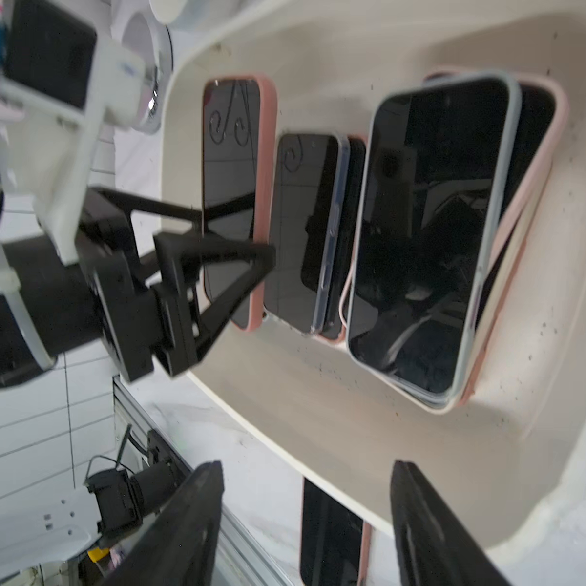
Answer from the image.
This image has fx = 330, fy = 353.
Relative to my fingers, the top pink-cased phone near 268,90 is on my left.
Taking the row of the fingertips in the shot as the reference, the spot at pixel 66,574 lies below it.
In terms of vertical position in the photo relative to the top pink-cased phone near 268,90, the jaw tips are further down.
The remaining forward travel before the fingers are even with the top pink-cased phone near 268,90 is 169 millimeters.
